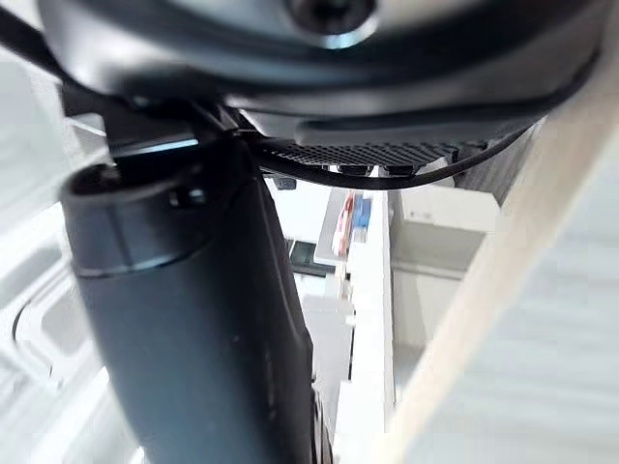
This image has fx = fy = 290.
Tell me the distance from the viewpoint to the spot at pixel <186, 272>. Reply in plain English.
About 51 mm.
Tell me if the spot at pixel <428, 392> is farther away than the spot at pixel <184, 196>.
Yes
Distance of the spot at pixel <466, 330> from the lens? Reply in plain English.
It's roughly 73 mm from the lens.
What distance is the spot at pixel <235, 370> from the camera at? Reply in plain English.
The spot at pixel <235, 370> sits about 63 mm away.
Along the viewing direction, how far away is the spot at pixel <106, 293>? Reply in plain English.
It's 51 mm away.
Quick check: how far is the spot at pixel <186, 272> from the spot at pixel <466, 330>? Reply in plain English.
Just about 67 mm.
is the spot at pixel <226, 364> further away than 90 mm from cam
No
